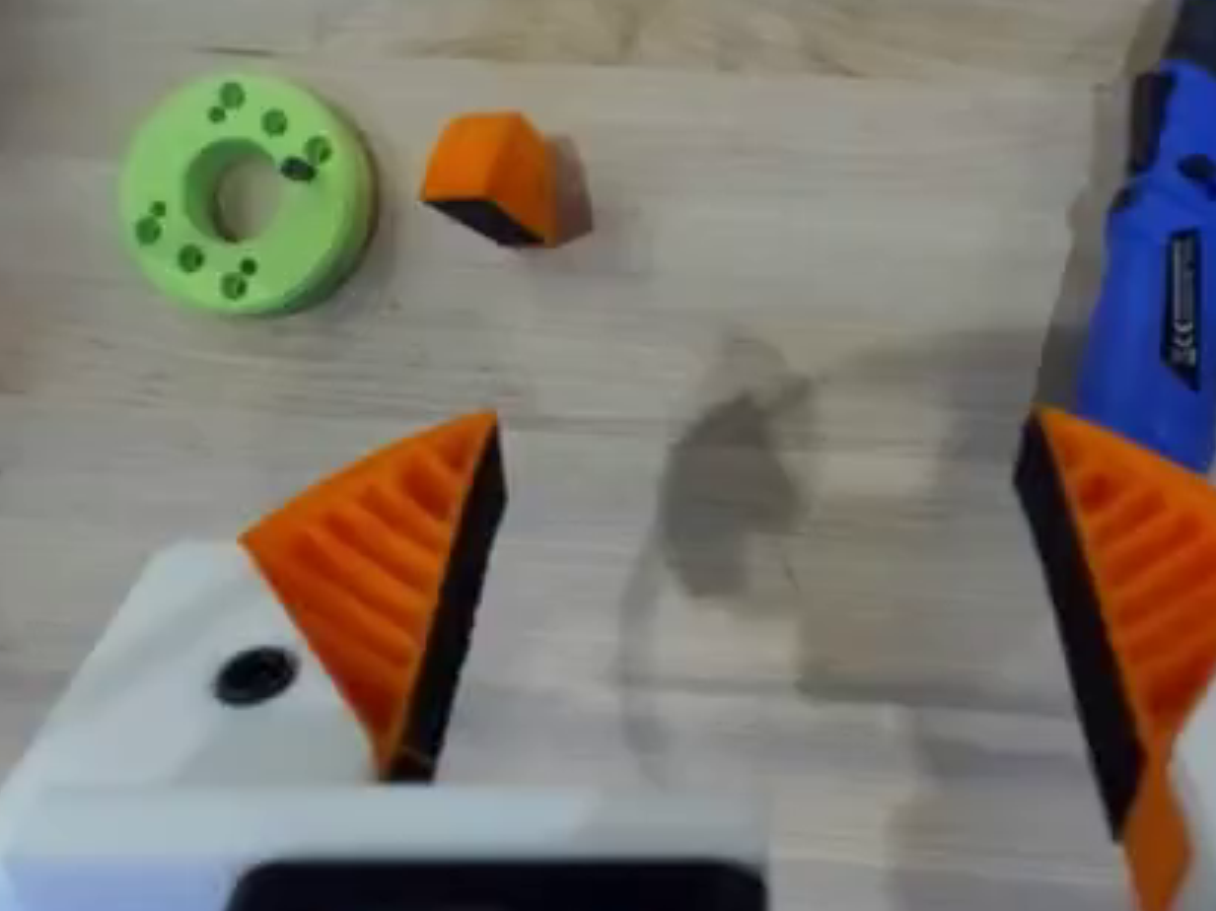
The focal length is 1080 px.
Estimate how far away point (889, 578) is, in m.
0.390
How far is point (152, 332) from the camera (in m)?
0.411
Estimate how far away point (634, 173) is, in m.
0.401
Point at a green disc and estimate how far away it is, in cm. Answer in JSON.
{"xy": [244, 116], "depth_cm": 39.0}
